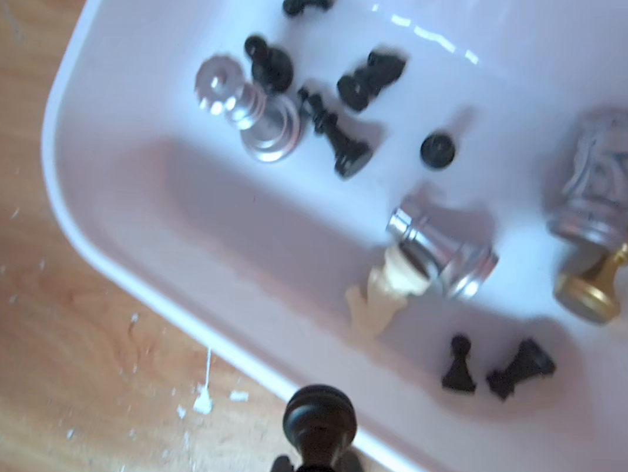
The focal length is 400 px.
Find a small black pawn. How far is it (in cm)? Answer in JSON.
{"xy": [272, 66], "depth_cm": 18.6}
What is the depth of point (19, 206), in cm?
23.6
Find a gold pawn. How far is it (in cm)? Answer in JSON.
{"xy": [585, 292], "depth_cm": 16.2}
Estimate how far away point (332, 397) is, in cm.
11.1
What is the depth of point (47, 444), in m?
0.236
